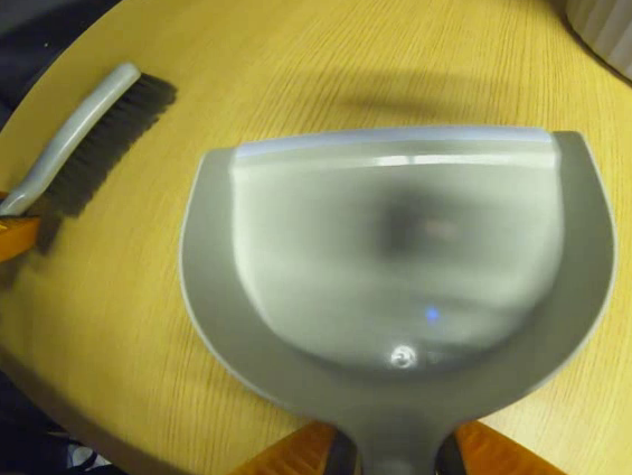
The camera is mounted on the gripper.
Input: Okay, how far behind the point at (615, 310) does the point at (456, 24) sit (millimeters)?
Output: The point at (456, 24) is 84 millimeters farther back.
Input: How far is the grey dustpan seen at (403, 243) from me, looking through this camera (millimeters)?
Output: About 161 millimeters.
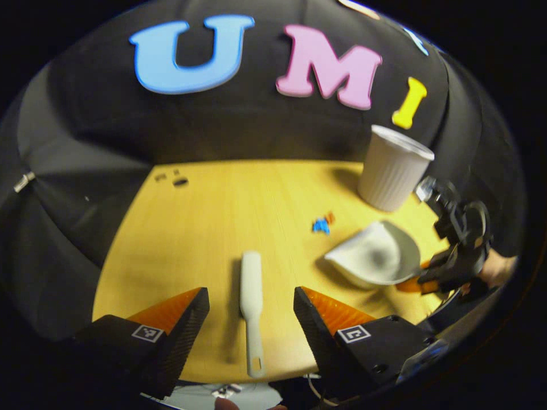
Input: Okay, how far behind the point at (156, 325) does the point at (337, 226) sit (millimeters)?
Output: The point at (337, 226) is 378 millimeters farther back.
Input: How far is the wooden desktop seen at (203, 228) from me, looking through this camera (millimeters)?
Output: About 397 millimeters.
